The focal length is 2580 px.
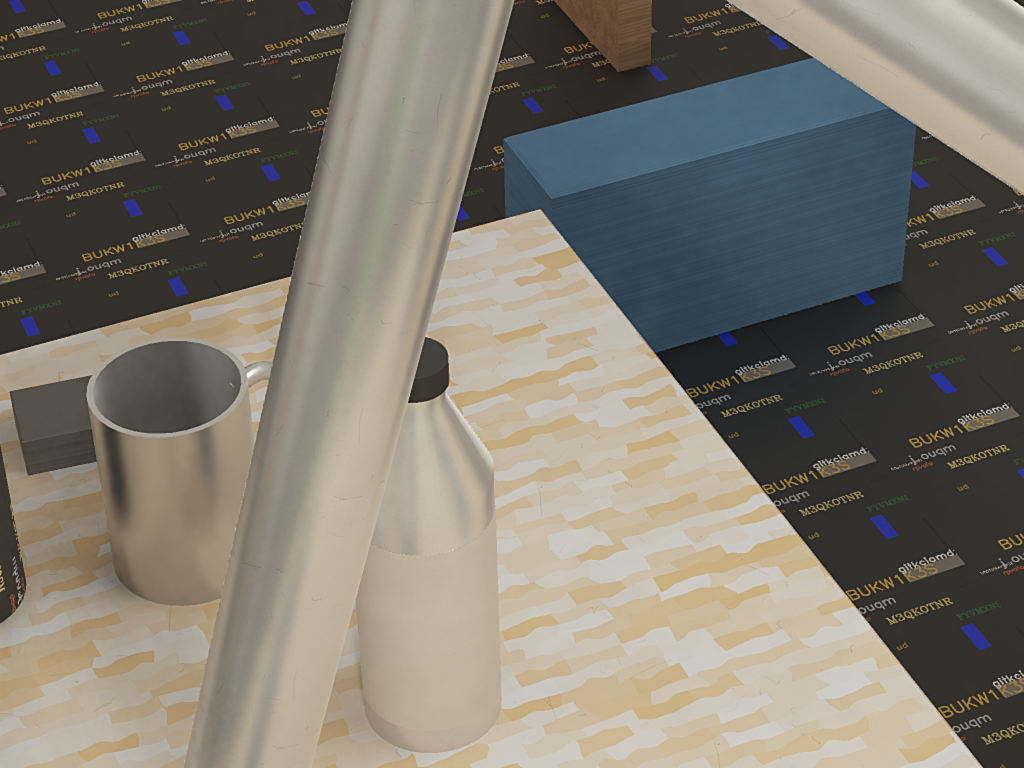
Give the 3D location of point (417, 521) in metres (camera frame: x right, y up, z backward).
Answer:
(-0.041, -0.060, -1.120)

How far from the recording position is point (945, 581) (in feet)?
8.12

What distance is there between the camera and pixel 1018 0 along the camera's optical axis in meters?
3.32

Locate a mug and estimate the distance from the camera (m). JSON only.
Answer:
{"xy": [176, 473], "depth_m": 1.238}

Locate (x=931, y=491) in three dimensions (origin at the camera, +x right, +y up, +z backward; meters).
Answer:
(0.420, -0.108, -2.576)

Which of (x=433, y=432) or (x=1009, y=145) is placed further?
(x=433, y=432)

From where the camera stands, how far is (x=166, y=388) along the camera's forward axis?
130.1 cm

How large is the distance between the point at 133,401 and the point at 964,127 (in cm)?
67.1

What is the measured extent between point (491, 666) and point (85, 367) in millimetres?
365

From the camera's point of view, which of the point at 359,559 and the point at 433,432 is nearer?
the point at 359,559

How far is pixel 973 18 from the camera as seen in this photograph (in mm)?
695

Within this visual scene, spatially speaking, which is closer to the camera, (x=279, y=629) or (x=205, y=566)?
(x=279, y=629)

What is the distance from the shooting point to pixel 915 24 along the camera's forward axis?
688mm

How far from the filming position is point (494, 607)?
1.18 meters

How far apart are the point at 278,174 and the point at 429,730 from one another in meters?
1.90

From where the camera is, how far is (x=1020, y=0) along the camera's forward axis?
331.7cm

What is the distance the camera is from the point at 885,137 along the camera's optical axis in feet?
8.89

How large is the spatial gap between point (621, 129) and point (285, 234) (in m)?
0.48
